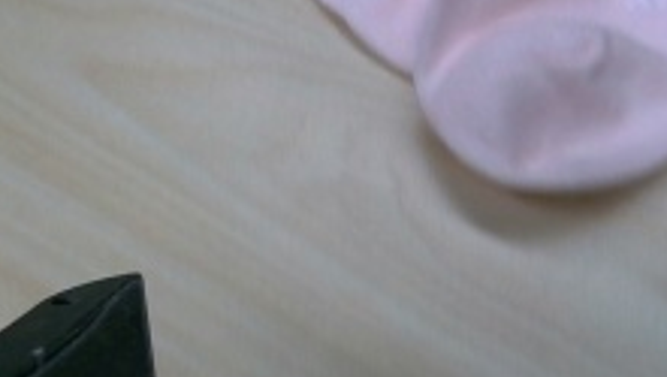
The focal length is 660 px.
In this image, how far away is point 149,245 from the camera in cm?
16.5

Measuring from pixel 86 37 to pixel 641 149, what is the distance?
15.3 cm

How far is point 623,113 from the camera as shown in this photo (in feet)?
0.530

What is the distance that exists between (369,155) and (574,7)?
2.78 inches

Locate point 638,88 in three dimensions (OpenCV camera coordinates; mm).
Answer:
(78, -26, 164)

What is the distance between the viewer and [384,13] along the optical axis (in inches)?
7.31

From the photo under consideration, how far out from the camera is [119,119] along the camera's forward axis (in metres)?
0.183

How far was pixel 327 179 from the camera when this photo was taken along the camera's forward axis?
0.545ft

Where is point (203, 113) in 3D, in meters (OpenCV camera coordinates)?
(-0.033, -0.019, 0.180)

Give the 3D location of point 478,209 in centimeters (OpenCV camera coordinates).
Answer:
(3.5, 0.5, 15.6)

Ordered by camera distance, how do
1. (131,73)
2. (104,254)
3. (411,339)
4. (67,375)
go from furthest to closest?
(131,73)
(104,254)
(411,339)
(67,375)

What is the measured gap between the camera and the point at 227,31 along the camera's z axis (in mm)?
191

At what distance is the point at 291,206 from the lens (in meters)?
0.164

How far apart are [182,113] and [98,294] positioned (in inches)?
4.07

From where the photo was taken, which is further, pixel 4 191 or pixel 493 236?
pixel 4 191

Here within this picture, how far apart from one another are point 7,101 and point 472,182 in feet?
0.416

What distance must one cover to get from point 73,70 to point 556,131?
5.15 inches

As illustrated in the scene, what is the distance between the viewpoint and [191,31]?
0.192m

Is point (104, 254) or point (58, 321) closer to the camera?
point (58, 321)

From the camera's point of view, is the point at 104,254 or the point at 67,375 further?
the point at 104,254

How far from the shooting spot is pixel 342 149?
0.555 ft

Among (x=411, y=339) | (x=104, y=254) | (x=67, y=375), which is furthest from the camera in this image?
(x=104, y=254)

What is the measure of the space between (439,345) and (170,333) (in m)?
0.062
